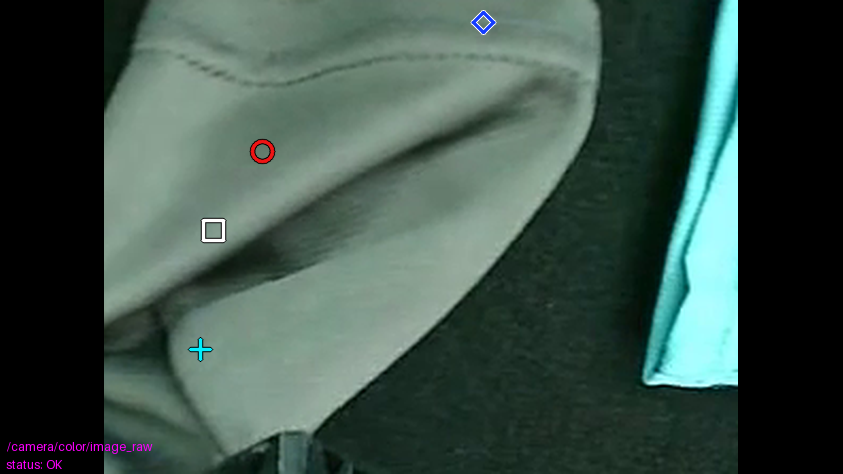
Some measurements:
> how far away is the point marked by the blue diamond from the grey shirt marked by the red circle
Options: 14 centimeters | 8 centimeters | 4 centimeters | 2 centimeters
4 centimeters
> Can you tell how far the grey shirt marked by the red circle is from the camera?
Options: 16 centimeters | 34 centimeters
16 centimeters
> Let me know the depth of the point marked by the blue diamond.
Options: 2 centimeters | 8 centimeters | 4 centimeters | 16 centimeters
16 centimeters
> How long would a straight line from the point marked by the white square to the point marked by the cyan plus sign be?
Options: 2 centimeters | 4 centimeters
2 centimeters
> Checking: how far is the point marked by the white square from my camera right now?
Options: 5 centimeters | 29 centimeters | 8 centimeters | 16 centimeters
16 centimeters
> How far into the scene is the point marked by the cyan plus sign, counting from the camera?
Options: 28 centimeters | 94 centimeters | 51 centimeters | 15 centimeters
15 centimeters
